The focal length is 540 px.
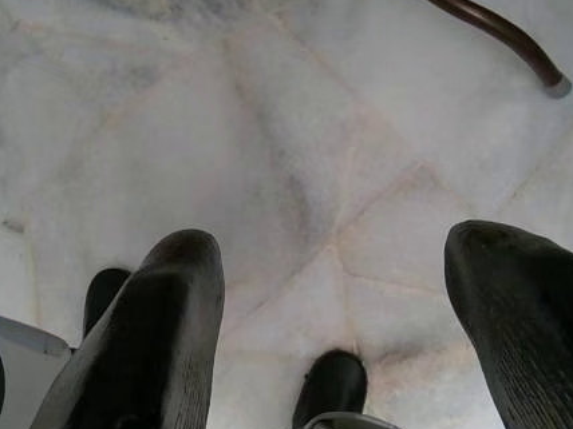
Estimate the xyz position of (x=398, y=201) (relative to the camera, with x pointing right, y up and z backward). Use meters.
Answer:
(0.135, 0.016, -0.658)

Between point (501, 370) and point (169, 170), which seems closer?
point (501, 370)

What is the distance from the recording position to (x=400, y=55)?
0.686 metres

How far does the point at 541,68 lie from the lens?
620 millimetres

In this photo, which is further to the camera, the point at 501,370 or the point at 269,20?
the point at 269,20

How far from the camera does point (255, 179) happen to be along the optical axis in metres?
0.677

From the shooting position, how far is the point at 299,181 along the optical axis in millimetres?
672

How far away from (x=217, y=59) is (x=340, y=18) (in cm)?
16.8

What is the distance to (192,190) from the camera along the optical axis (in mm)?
681

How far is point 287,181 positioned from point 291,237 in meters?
0.070

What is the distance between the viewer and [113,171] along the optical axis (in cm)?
69.1

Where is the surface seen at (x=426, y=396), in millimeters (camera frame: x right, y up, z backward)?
(159, -207, -622)

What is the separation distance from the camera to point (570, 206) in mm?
646

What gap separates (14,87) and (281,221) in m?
0.408

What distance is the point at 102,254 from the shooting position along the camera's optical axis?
26.60 inches

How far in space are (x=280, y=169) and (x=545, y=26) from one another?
1.245 ft

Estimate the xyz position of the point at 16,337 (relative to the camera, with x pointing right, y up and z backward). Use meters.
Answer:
(-0.187, -0.085, -0.374)

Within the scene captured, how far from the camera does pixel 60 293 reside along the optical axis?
0.672 metres

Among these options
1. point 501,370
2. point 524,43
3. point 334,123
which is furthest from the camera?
point 334,123

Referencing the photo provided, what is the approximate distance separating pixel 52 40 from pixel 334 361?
56.0 centimetres

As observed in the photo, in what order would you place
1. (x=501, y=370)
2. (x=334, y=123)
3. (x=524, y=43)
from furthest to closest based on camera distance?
(x=334, y=123), (x=524, y=43), (x=501, y=370)

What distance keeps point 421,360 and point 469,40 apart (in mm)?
398
